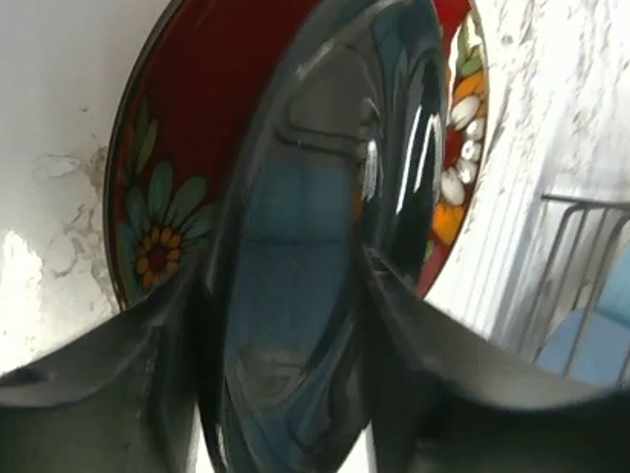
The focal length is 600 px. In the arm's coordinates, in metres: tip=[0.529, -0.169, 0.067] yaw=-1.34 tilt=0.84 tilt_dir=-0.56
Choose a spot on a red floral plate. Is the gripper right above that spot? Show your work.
Red floral plate: pixel (213, 48)
Where the gripper would land: (281, 262)
Error right in the image ≈ -0.007 m
Error up in the image ≈ 0.051 m
Image right, in the arm's axes = (cos(yaw), sin(yaw)) = (cos(-1.34), sin(-1.34)) = (0.229, -0.973)
Image up, in the arm's axes = (-sin(yaw), cos(yaw)) = (0.973, 0.229)
Move = error right × image right + error up × image up = -0.007 × (0.229, -0.973) + 0.051 × (0.973, 0.229) = (0.048, 0.018) m
Goal = tip + move = (0.529, -0.169) + (0.048, 0.018) = (0.577, -0.151) m
Distance to move = √(0.048² + 0.018²) = 0.051 m
Lined up (within 0.02 m)? 0.051 ≥ 0.02, so no
